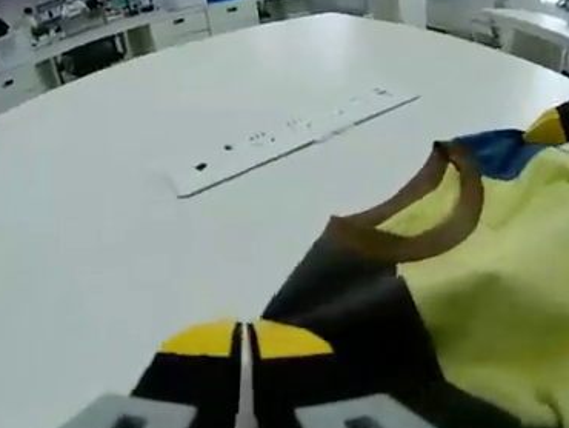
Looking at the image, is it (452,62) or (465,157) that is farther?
(452,62)

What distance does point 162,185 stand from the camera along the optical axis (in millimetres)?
255

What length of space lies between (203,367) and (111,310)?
0.370ft

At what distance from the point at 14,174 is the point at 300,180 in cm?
34.4

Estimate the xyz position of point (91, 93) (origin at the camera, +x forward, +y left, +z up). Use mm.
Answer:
(497, 356, 222)

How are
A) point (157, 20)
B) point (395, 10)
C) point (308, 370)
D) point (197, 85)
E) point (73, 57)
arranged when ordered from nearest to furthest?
point (308, 370) < point (197, 85) < point (157, 20) < point (73, 57) < point (395, 10)

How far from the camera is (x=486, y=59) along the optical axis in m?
0.501

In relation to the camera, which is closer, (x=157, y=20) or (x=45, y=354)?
(x=45, y=354)

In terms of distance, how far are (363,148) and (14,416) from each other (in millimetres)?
322

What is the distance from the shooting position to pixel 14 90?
1.317m

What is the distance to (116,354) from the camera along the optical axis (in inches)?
5.64

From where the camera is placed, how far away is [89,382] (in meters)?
0.129

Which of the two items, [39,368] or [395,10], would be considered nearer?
[39,368]

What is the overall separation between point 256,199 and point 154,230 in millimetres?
76

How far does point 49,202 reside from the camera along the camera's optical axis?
24.7 cm

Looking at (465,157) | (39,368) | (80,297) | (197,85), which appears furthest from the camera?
(197,85)

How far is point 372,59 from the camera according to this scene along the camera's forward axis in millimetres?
485

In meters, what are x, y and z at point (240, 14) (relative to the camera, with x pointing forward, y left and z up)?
(1.991, 0.277, 1.416)

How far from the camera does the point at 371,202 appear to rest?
0.731 ft

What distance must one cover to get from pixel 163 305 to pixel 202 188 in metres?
0.106

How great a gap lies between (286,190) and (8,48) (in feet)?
7.102

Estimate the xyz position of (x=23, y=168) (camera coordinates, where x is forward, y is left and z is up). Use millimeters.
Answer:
(305, 321, 50)

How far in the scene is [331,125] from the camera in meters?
0.309
